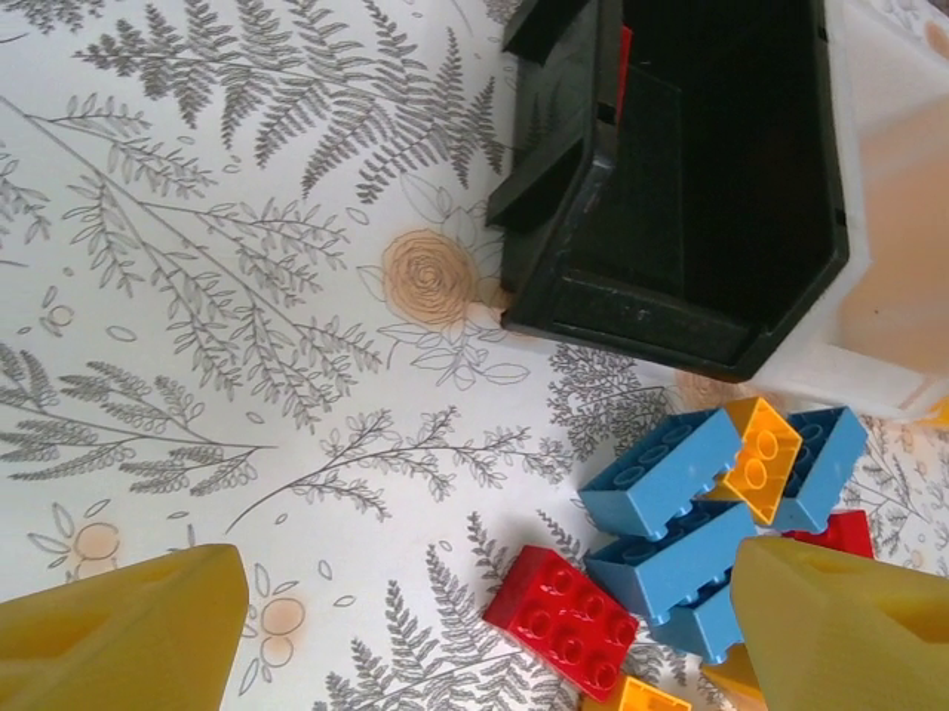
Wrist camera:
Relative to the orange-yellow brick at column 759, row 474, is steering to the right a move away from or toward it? toward
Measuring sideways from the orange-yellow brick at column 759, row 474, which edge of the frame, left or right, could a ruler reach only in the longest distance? left
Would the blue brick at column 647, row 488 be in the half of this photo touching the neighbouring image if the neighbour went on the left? no
